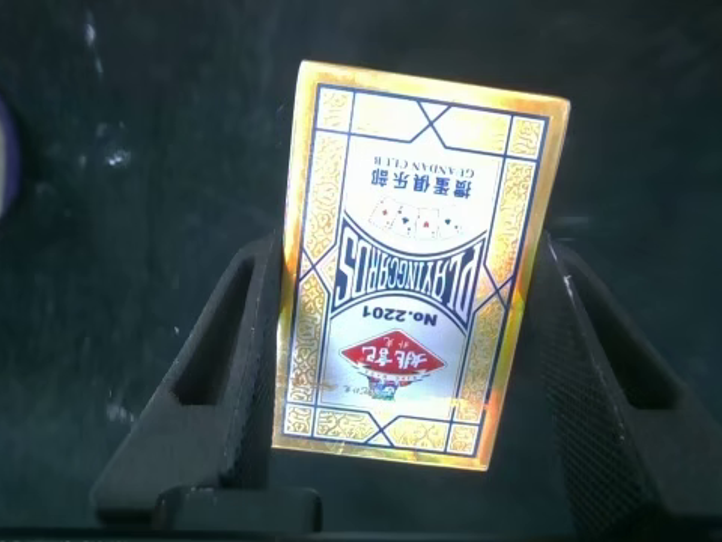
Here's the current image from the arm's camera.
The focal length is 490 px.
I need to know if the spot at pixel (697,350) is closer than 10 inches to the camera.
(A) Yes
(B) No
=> A
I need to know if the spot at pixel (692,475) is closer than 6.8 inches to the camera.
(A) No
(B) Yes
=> B
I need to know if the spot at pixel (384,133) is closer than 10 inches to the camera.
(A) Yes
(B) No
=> A
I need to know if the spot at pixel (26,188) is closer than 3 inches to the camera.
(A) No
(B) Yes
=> A
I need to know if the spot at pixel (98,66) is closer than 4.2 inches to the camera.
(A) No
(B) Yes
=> A
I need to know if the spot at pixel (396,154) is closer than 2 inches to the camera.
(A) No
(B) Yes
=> A
